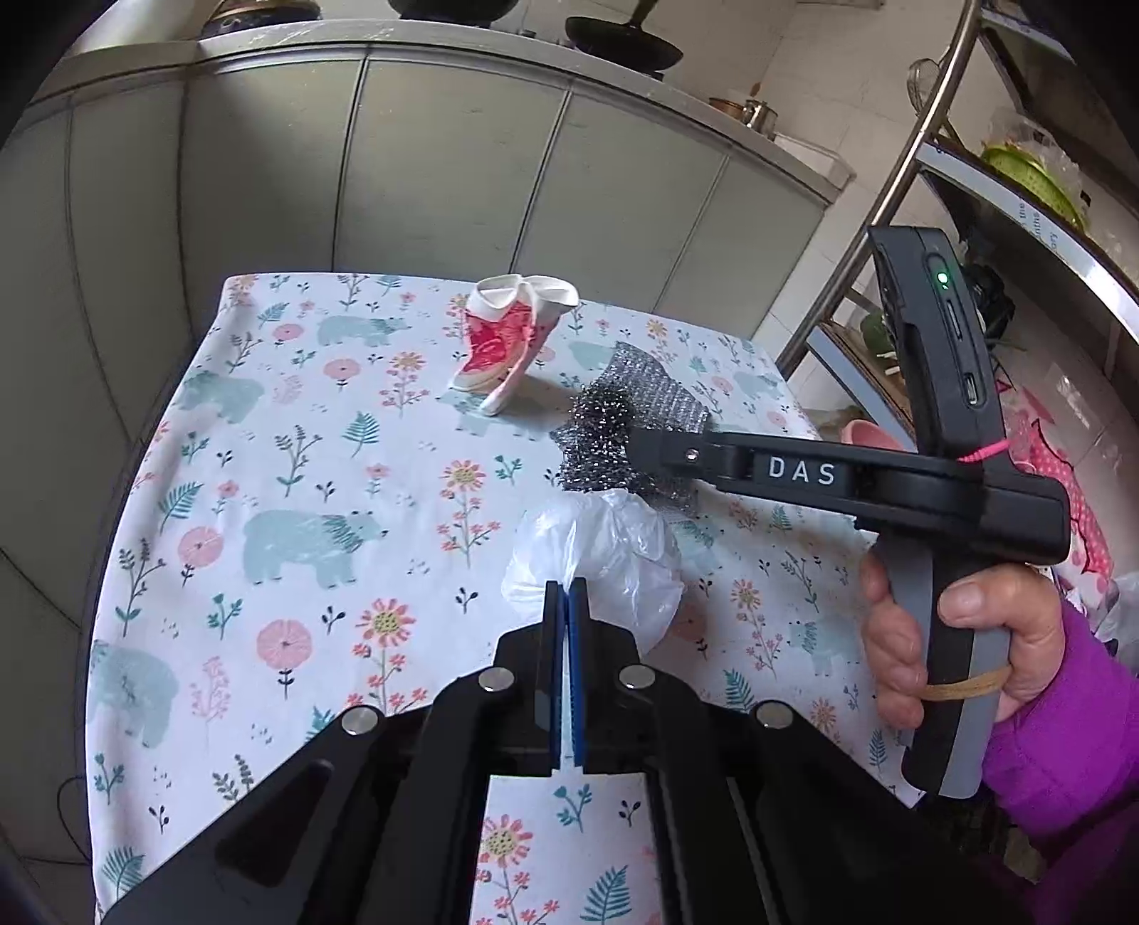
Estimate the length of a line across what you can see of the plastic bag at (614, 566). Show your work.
Actual span ≈ 5.9 cm
Endpoints: (515, 536), (683, 587)
Span in pixels = √((683 - 515)² + (587 - 536)²) = 176 px
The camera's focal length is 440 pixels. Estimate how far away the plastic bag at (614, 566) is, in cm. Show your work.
Depth = focal length · actual span / span in pixels = 440 · 5.9 / 176 = 14.8 cm
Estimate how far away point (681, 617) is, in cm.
20.1
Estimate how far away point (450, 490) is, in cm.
20.6
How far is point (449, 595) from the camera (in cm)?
17.2
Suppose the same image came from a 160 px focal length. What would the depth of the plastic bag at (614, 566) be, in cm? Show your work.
Depth = focal length · actual span / span in pixels = 160 · 5.9 / 176 = 5.4 cm
